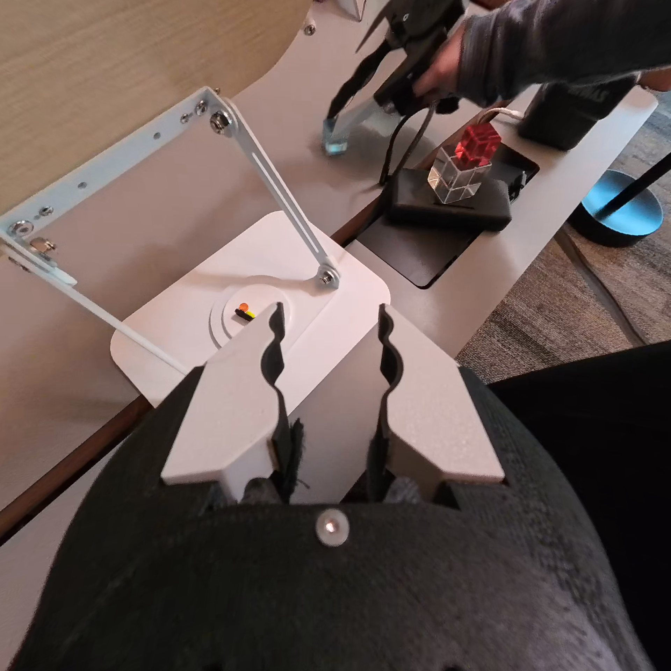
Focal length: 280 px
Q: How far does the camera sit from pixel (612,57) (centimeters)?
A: 22.4 cm.
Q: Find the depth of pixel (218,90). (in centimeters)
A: 18.4 cm.
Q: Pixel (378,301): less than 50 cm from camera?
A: Yes.
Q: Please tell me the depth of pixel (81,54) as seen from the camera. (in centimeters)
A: 10.9 cm.
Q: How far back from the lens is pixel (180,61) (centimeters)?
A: 14.6 cm.
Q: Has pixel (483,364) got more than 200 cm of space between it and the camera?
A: No.
